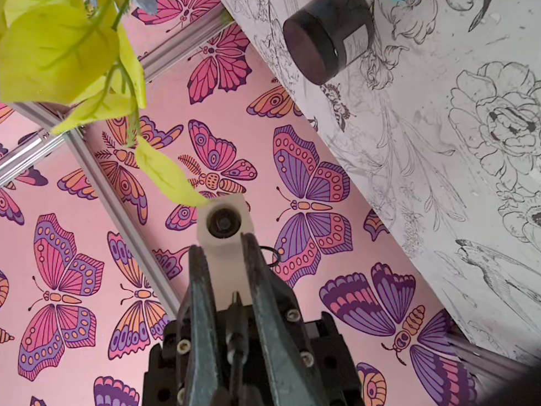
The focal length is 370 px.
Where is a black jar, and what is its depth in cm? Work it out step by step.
Location: (329, 31)
Edges: (308, 3), (352, 61)
Size in the image = sqrt((352 - 308)**2 + (61 - 3)**2) = 73 px
Physical size ~ 6.5 cm
Depth = focal length * physical size / size in the image = 370 * 6.5 / 73 = 32.9 cm
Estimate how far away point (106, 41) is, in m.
0.169
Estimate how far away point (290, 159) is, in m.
0.755
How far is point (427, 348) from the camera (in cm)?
69.1
